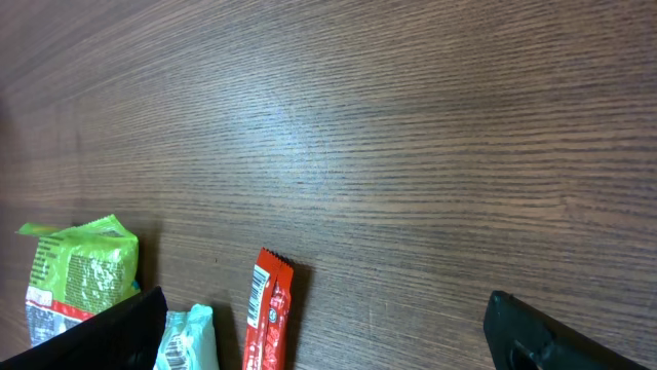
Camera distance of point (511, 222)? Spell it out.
thirteen centimetres
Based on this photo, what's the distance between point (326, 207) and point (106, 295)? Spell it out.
eighteen centimetres
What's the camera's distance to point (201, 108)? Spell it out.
twenty-two centimetres
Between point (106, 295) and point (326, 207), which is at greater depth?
point (106, 295)
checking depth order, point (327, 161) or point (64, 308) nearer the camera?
point (327, 161)
